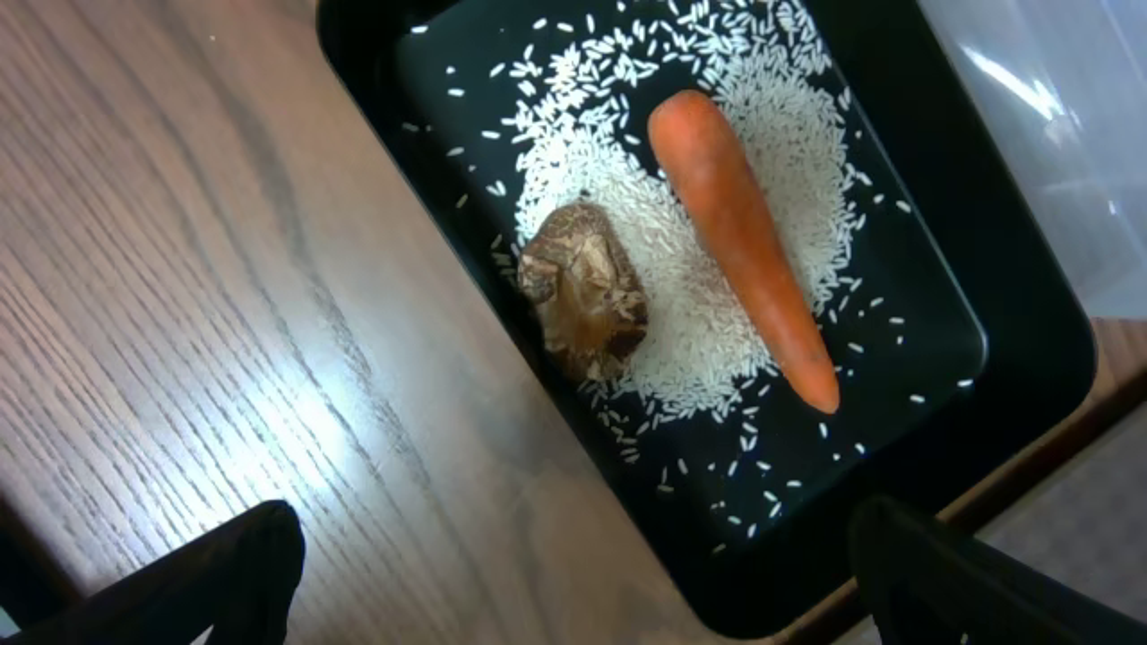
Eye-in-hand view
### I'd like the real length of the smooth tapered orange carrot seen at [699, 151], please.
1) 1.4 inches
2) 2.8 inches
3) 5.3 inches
3) 5.3 inches

